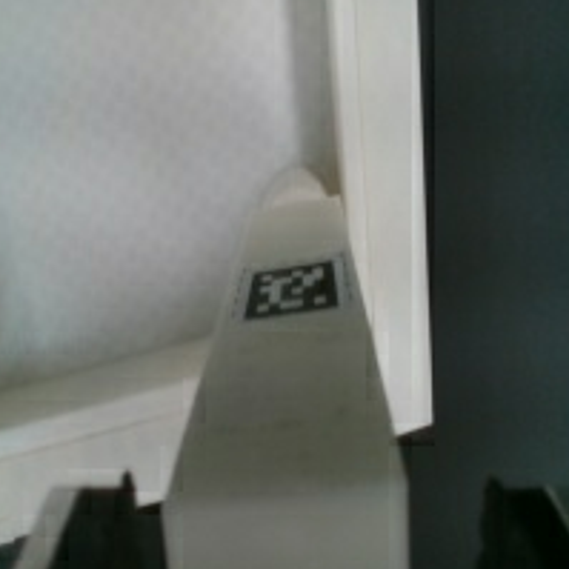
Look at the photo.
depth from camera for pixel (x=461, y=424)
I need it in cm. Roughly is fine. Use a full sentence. From the lens, pixel (x=461, y=424) is about 21 cm away.
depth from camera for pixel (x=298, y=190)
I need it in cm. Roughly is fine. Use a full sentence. From the lens, pixel (x=298, y=190) is about 17 cm away.
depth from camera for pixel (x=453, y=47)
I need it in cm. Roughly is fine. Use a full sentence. From the lens, pixel (x=453, y=47) is about 18 cm away.
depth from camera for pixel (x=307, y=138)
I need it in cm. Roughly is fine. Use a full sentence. From the lens, pixel (x=307, y=138) is about 18 cm away.
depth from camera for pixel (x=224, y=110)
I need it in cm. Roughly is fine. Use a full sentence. From the lens, pixel (x=224, y=110) is about 18 cm away.
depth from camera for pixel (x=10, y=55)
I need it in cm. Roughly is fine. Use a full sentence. From the lens, pixel (x=10, y=55) is about 18 cm away.
